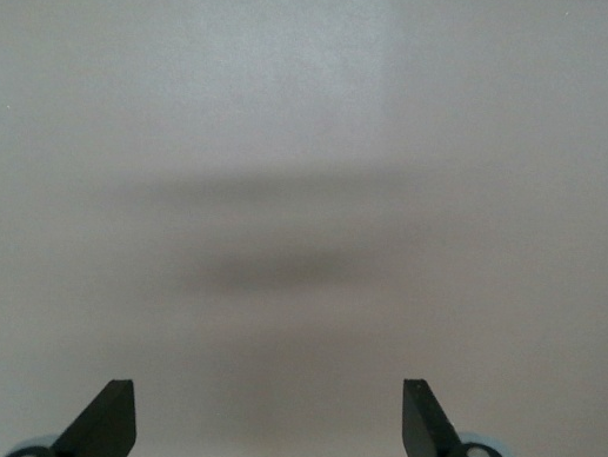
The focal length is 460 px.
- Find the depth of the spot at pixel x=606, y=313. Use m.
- 0.54m or so.
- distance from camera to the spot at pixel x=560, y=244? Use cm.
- About 51cm from the camera.
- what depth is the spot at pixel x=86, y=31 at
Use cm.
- 44cm or so.
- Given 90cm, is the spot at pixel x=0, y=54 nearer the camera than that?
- yes
